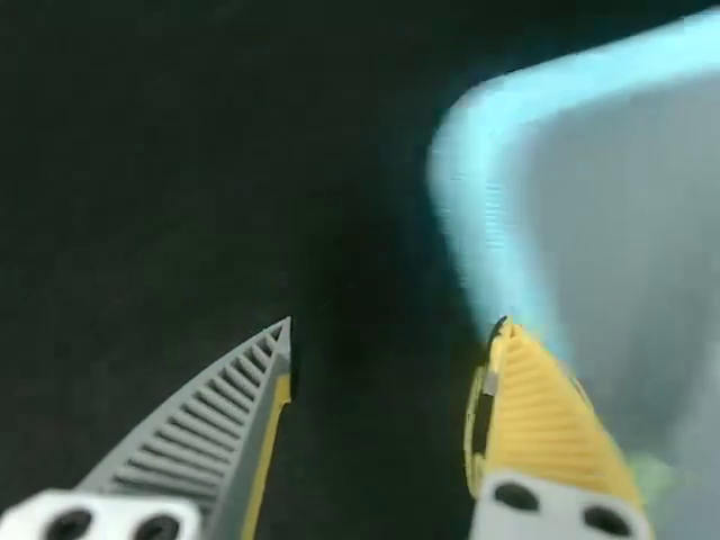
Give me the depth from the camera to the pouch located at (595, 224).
13.9 cm.
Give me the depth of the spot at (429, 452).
14.8 cm.
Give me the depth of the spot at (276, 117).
13.8 cm.
